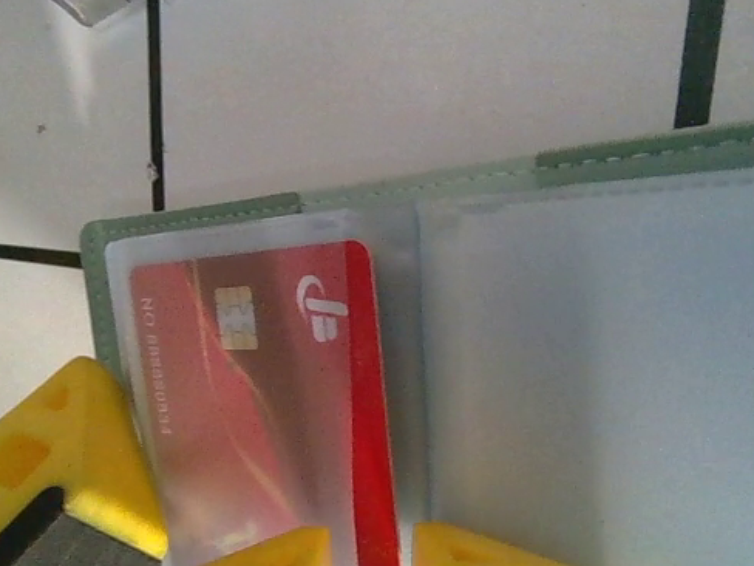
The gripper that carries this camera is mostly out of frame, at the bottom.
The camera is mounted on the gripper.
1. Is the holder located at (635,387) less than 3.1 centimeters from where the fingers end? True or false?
false
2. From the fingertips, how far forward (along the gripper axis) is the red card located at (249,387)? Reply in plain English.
The along-axis distance from the fingertips to the red card located at (249,387) works out to 2.3 centimeters.
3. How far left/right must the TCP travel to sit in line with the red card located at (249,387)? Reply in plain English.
Lining my fingers up with the red card located at (249,387) takes a sideways move of 2.1 centimeters left.
